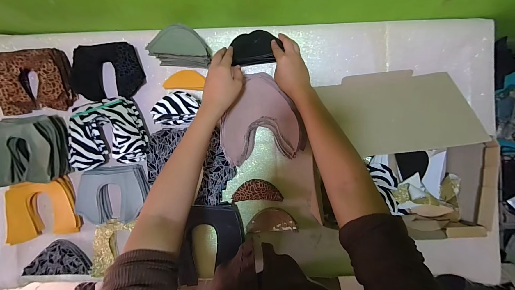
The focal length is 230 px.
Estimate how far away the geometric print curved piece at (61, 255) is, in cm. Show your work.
Opposite edges: (24, 267), (91, 266)
Real span ~ 16.1 cm
Apparent span = sqrt((91 - 24)**2 + (267 - 266)**2) = 67 px
Depth = focal length * real span / apparent span = 230 * 16.1 / 67 = 55.3 cm
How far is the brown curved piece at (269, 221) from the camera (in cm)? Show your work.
Opposite edges: (246, 226), (297, 224)
Real span ~ 12.1 cm
Apparent span = sqrt((297 - 246)**2 + (226 - 224)**2) = 51 px
Depth = focal length * real span / apparent span = 230 * 12.1 / 51 = 54.6 cm
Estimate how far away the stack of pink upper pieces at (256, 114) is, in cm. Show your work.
Opposite edges: (245, 74), (245, 161)
Real span ~ 19.9 cm
Apparent span = 161 - 74 = 87 px
Depth = focal length * real span / apparent span = 230 * 19.9 / 87 = 52.6 cm
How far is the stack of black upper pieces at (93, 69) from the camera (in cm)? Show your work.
Opposite edges: (70, 76), (146, 76)
Real span ~ 17.7 cm
Apparent span = 146 - 70 = 76 px
Depth = focal length * real span / apparent span = 230 * 17.7 / 76 = 53.6 cm
